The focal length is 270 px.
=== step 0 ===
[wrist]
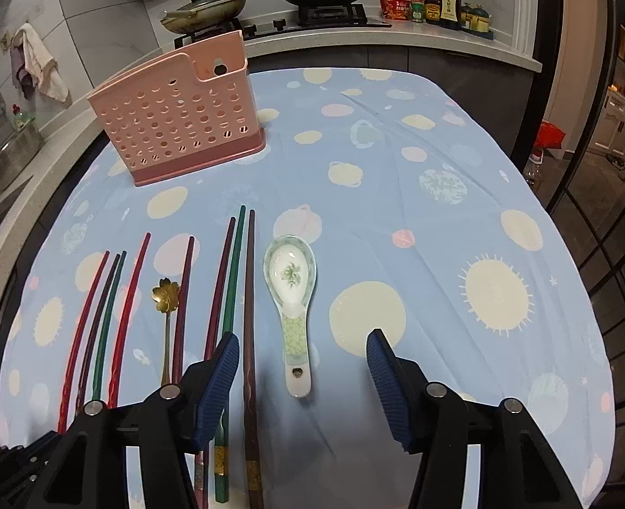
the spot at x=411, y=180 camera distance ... 10.0 in.
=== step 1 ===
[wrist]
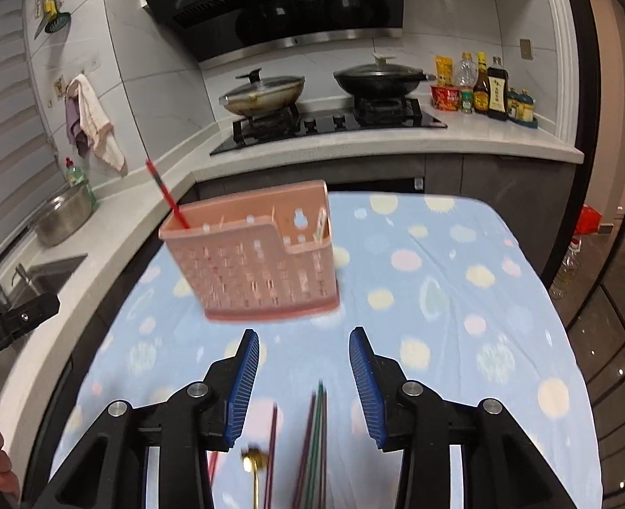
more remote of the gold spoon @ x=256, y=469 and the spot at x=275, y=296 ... The spot at x=275, y=296.
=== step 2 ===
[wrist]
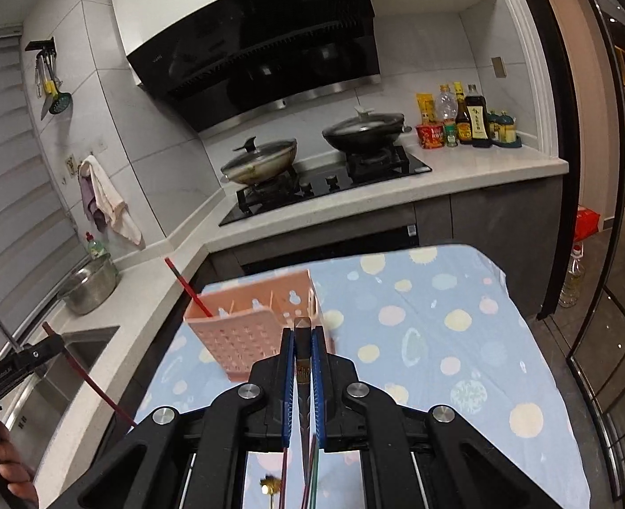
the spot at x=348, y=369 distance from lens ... 3.4 in.
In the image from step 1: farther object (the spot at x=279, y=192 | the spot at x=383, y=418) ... The spot at x=279, y=192.
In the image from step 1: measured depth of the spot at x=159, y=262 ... 19.2 in.
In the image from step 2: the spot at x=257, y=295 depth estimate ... 15.6 in.
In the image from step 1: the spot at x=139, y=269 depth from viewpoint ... 20.1 in.
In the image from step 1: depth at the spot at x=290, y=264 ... 11.4 in.
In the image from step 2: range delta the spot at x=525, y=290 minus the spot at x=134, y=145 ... 5.5 in.
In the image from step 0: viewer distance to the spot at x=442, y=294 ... 7.1 in.
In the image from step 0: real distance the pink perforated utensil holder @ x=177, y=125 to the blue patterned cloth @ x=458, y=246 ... 11.9 in.
